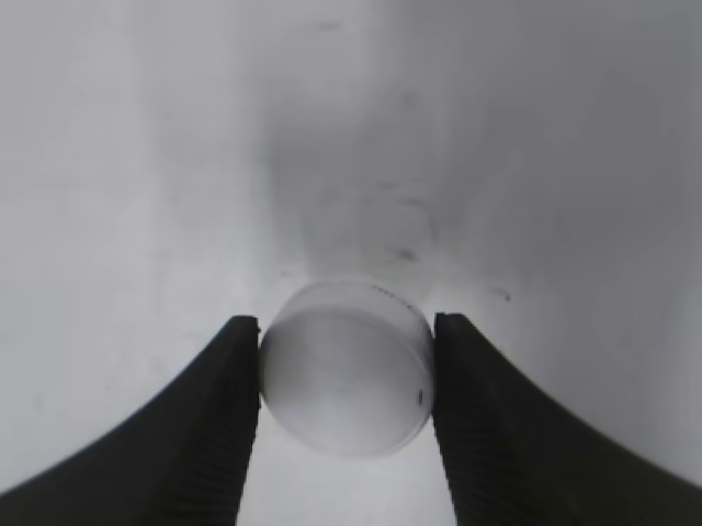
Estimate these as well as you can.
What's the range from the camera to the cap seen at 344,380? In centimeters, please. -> 11 cm
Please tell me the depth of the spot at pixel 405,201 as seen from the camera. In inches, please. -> 5 in
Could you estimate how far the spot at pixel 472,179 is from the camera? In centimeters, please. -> 14 cm
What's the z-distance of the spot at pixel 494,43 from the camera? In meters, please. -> 0.12 m
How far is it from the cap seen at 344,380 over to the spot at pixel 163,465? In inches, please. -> 2 in
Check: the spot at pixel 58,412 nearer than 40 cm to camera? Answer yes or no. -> yes
